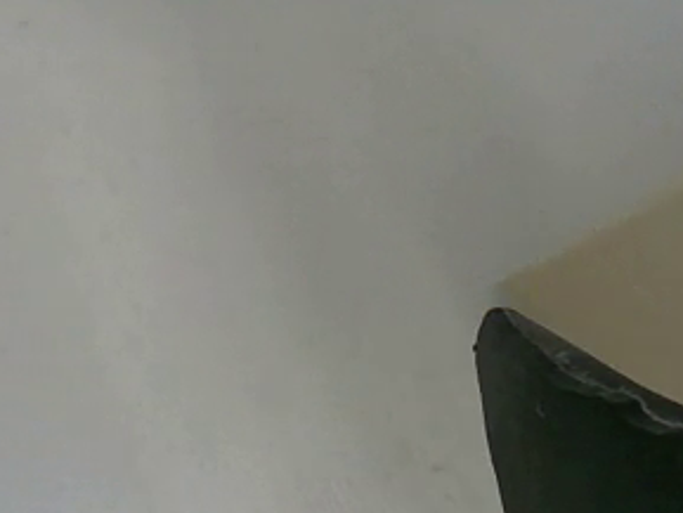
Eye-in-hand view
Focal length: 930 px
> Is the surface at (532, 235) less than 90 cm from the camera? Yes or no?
Yes
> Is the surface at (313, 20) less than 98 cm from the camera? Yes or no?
Yes
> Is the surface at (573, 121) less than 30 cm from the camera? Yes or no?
No
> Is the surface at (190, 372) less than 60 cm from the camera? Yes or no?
Yes
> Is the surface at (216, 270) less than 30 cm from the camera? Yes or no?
No
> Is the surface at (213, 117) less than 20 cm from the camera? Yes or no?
No
